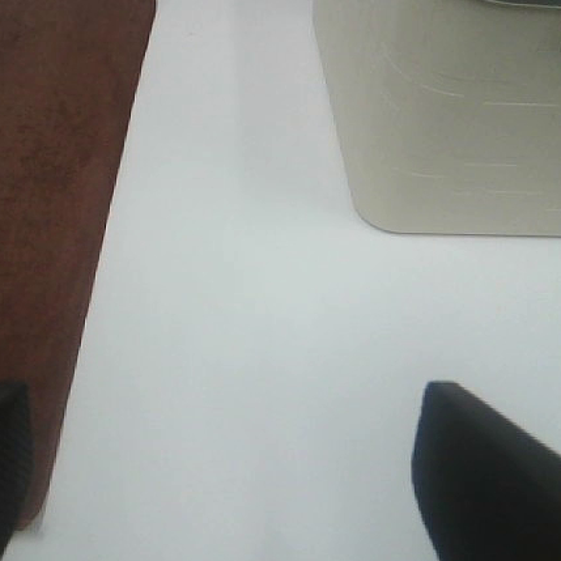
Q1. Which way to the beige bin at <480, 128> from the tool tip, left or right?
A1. The beige bin at <480, 128> is positioned to the gripper's right.

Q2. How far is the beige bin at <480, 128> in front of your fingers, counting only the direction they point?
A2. The remaining forward travel before the fingers are even with the beige bin at <480, 128> is 30.1 centimetres.

